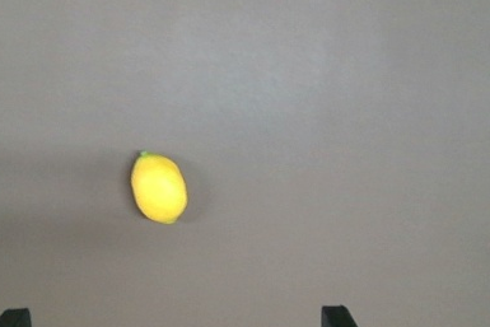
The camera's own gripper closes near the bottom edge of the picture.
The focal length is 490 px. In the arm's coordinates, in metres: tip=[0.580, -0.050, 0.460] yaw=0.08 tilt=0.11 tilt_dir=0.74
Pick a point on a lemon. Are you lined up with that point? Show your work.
Lemon: pixel (158, 182)
Spot straight below the gripper: (166, 169)
Gap right in the image: about -0.010 m
Gap up in the image: about -0.014 m
Image right, in the arm's axes = (cos(yaw), sin(yaw)) = (cos(0.08), sin(0.08)) = (0.997, 0.080)
Image up, in the arm's axes = (-sin(yaw), cos(yaw)) = (-0.080, 0.997)
Move = gap right * image right + gap up * image up = -0.010 * (0.997, 0.080) + (-0.014) * (-0.080, 0.997) = (-0.009, -0.015) m
Goal = tip + move = (0.580, -0.050) + (-0.009, -0.015) = (0.571, -0.065) m
Distance to move = sqrt((-0.009)^2 + (-0.015)^2) = 0.017 m
Lined up (within 0.02 m)? 0.017 < 0.02, so yes
